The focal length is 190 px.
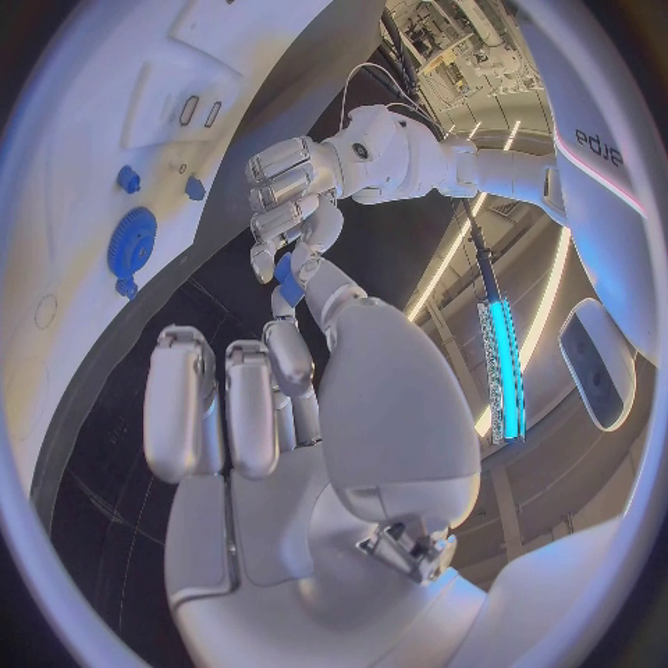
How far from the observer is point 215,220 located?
1.050ft

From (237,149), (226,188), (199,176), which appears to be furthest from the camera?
(226,188)

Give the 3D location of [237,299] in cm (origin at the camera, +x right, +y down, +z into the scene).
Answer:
(-44.2, -13.1, 84.9)

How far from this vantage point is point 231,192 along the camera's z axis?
0.313m

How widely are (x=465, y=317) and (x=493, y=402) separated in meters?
2.468

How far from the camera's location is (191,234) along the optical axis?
0.256m

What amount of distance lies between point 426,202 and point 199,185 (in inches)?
55.94

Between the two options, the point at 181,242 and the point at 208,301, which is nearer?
the point at 181,242

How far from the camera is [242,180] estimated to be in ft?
1.060

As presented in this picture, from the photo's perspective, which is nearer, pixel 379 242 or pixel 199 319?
pixel 199 319

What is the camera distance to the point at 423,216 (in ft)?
3.756

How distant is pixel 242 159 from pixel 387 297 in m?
1.132

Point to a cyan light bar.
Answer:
[504,363]

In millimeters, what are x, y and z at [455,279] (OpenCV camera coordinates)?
(2221, -755, 2754)

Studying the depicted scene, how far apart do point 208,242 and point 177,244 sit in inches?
5.65

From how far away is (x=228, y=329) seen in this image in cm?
81.0

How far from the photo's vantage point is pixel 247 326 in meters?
0.881

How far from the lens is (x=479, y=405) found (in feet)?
5.456
